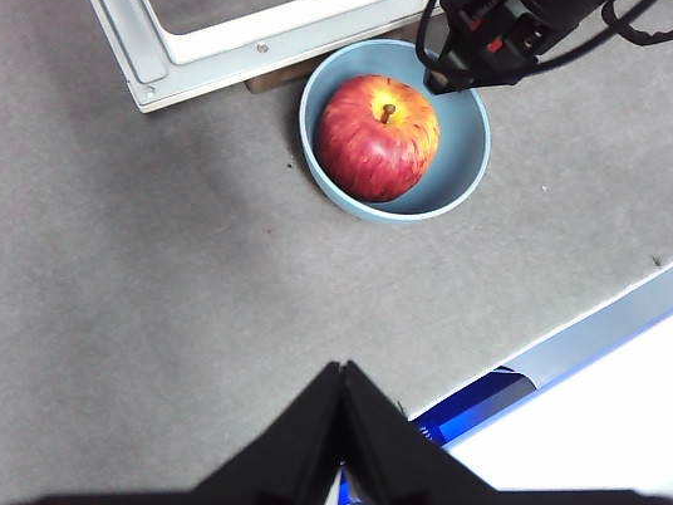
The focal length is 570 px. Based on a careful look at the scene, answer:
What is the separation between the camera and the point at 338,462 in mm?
113

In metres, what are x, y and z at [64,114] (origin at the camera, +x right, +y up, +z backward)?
(-0.175, 0.088, -0.372)

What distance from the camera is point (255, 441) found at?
93 mm

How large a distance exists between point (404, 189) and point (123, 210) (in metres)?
0.18

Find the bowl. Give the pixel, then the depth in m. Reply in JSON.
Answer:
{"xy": [463, 170], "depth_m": 0.358}

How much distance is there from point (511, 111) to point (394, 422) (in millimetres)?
373

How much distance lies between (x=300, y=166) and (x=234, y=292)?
9.7cm

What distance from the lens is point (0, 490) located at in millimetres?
309

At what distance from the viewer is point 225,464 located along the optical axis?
8.6 cm

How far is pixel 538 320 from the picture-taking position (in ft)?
1.25

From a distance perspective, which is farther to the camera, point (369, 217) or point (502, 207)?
point (502, 207)

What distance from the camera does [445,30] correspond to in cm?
43.3

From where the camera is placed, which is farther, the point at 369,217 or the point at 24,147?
the point at 24,147

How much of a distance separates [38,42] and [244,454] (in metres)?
0.39

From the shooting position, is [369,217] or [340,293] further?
[340,293]

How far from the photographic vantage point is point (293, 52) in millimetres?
362

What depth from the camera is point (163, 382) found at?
13.26 inches

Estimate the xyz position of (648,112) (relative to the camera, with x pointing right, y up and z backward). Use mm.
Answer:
(240, 108, -442)
